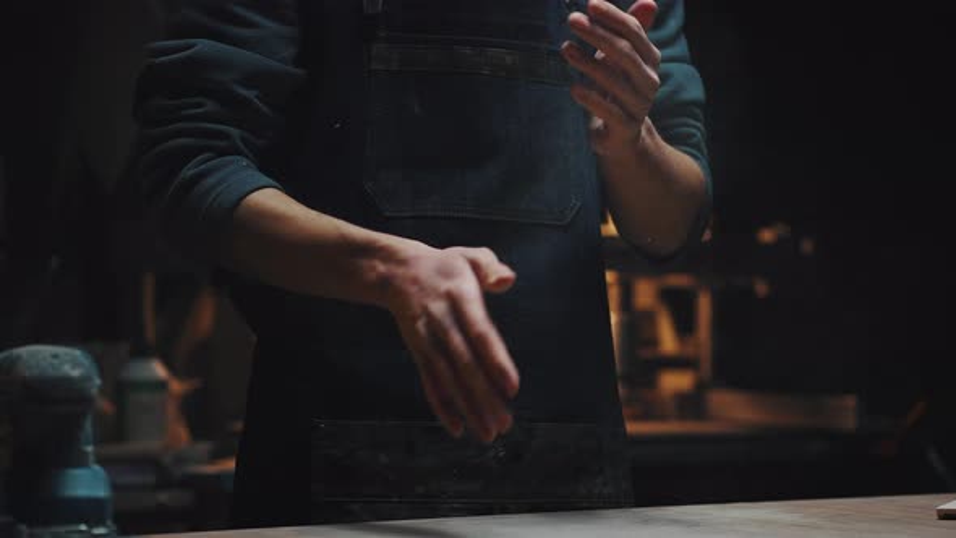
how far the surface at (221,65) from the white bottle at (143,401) Approximately 2.22 meters.
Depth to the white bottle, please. The white bottle sits about 4.48 meters away.
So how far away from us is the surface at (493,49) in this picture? I'd estimate 2.48 meters.
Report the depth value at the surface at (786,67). 5.80 meters, roughly.
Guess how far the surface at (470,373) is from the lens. 1.95 meters from the camera.
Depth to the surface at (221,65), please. I'd estimate 2.35 meters.
